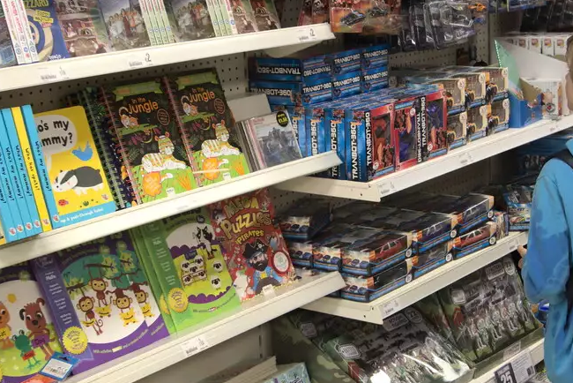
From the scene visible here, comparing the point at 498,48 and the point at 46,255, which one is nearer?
the point at 46,255

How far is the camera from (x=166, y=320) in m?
2.41

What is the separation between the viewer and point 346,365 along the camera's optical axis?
9.48ft

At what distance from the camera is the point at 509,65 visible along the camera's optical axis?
340 centimetres

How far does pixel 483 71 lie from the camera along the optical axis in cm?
314

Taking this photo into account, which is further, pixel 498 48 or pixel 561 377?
pixel 498 48

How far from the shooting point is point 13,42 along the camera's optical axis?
6.49ft

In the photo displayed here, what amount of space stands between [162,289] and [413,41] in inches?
45.3

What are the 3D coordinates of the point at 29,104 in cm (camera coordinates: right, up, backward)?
(-57, 20, -211)

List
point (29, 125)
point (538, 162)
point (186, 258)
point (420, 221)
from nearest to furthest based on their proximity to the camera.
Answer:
1. point (29, 125)
2. point (186, 258)
3. point (420, 221)
4. point (538, 162)

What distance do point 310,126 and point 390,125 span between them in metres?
0.24

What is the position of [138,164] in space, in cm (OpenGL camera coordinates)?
(-36, 7, -233)

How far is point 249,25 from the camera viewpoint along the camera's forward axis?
246cm

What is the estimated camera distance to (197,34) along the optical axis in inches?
92.9

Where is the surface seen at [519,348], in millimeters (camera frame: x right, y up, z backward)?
(852, -570, -3350)

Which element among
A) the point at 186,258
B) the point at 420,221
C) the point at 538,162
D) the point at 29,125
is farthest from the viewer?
the point at 538,162

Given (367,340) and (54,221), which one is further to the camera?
(367,340)

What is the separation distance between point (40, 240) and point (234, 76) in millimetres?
1000

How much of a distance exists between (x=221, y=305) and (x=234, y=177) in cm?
35

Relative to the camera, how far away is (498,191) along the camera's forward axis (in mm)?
3564

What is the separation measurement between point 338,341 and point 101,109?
1103 mm

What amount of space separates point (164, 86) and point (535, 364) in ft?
5.73

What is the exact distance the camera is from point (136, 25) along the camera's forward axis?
2.25 m
